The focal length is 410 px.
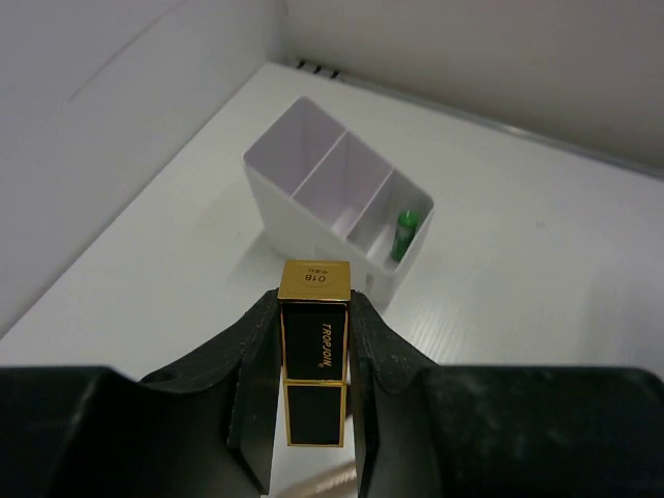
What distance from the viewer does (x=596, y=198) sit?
46.0cm

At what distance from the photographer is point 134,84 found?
0.420 m

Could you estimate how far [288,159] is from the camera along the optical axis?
38.0 centimetres

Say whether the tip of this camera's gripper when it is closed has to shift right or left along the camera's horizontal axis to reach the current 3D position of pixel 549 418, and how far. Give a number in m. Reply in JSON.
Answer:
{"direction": "right", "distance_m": 0.023}

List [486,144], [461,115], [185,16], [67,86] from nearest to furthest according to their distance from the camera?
1. [67,86]
2. [185,16]
3. [486,144]
4. [461,115]

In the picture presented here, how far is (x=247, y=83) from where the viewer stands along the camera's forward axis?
582 millimetres

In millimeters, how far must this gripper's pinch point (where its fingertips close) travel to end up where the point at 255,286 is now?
272

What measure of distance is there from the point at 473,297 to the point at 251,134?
0.339 m

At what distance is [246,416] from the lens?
3.09 inches

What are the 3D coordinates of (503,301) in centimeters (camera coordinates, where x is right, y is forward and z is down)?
(16.4, 39.5, 5.1)

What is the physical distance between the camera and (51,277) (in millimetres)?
414

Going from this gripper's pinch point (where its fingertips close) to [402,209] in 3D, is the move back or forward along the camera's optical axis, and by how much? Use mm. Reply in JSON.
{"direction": "forward", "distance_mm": 252}

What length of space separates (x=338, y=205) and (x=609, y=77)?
359 millimetres

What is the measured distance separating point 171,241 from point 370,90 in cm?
36.2

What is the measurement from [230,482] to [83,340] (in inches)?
15.02

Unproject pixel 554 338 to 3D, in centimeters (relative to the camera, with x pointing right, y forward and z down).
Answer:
(20.3, 37.4, 8.3)

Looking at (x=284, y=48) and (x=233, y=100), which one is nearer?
(x=233, y=100)

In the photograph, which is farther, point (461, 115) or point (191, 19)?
point (461, 115)

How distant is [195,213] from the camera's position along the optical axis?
0.461 metres

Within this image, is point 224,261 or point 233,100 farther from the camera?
point 233,100

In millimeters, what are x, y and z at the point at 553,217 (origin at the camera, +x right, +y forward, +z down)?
(241, 447, -36)

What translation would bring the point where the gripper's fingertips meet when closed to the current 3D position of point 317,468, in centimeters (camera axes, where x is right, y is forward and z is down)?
(-0.8, 17.3, 15.6)

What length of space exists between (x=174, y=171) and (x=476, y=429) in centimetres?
51.9

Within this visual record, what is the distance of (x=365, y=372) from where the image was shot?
0.078 m

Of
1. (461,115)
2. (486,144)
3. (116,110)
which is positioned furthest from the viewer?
(461,115)

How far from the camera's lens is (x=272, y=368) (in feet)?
0.359

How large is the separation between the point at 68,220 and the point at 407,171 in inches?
14.58
